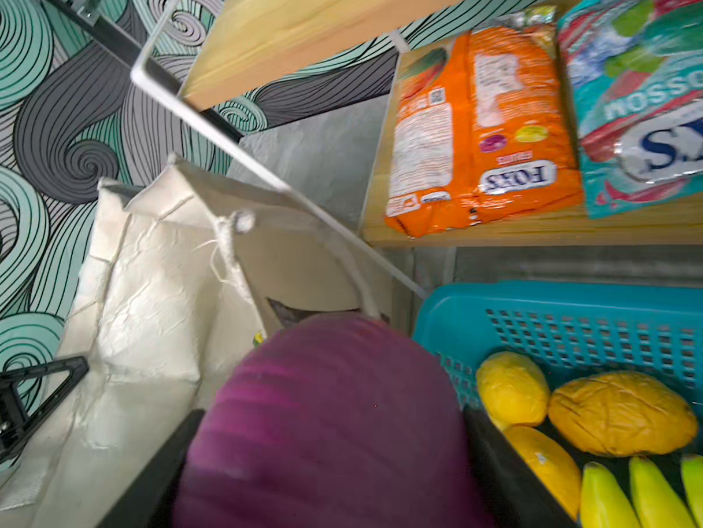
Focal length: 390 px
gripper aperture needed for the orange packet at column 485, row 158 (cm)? 11.4 centimeters
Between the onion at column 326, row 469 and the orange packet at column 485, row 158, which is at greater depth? the orange packet
